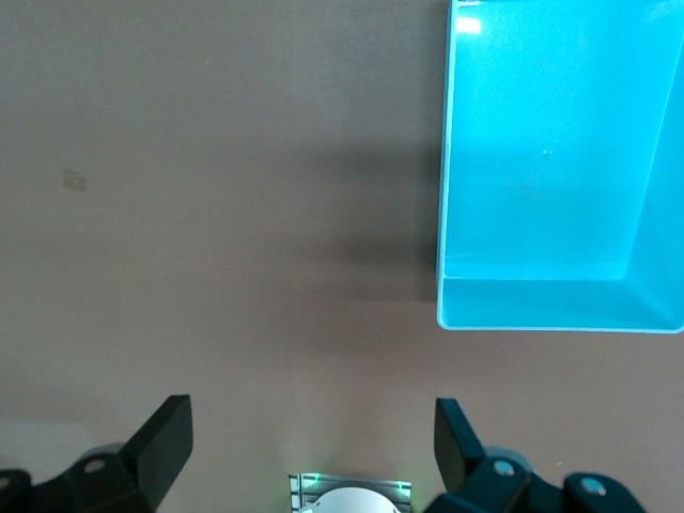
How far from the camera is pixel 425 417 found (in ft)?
1.935

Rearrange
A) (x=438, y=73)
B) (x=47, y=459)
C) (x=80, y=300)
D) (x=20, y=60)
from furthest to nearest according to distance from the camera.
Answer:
(x=47, y=459), (x=80, y=300), (x=20, y=60), (x=438, y=73)

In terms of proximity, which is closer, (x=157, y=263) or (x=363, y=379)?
(x=157, y=263)

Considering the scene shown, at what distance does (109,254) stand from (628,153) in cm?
62.8

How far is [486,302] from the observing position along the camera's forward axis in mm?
454

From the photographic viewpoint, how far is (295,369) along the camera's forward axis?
58.0cm

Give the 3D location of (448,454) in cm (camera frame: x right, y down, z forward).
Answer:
(3.3, 6.2, 12.9)

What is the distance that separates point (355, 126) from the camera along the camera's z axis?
450 mm

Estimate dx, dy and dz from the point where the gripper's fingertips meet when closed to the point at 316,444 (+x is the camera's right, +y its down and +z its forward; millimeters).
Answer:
(-32, 225, 466)

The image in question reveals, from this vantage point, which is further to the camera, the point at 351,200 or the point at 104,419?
the point at 104,419

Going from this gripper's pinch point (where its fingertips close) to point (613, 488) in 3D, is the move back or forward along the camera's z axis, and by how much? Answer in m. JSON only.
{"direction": "back", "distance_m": 0.069}

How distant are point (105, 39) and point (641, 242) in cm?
62.6

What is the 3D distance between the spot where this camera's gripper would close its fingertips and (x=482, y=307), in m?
0.326

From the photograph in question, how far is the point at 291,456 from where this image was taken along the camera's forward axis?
0.645m

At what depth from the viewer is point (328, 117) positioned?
0.449 m

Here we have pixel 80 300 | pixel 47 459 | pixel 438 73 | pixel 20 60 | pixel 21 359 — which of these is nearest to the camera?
pixel 438 73

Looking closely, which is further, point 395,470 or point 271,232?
point 395,470

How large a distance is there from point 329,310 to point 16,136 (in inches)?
17.08

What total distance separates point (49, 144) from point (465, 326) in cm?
52.3

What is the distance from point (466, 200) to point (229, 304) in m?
0.329

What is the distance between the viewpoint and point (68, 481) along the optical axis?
101 mm

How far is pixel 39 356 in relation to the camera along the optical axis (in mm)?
620

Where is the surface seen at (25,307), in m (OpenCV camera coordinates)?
(-0.458, 0.070, 0.587)

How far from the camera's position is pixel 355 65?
42.8 cm

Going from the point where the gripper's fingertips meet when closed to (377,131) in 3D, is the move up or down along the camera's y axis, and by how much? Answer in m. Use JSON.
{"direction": "up", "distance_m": 0.197}

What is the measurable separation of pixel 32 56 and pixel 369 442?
65.2cm

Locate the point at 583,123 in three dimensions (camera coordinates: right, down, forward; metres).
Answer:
(0.248, -0.140, 0.426)
